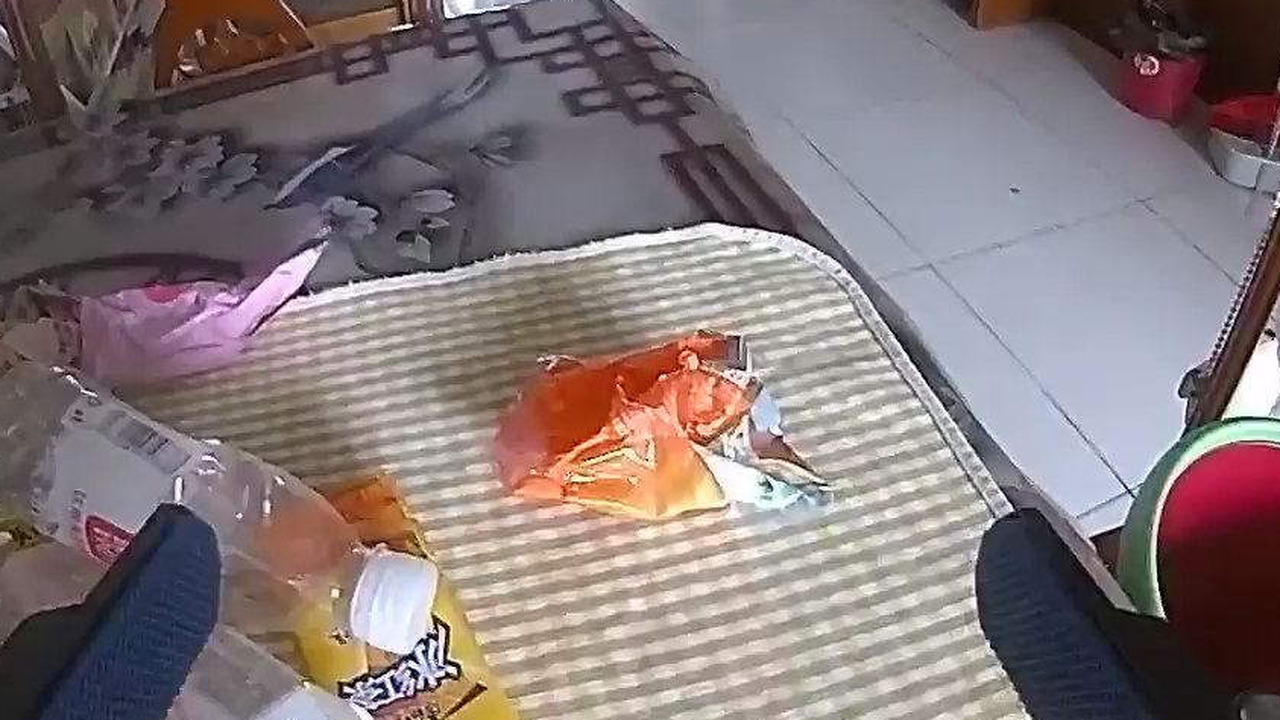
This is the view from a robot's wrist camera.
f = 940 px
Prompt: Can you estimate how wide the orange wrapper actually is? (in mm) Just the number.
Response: 64

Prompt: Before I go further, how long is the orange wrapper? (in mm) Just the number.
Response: 113

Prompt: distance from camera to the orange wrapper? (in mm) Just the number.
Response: 332

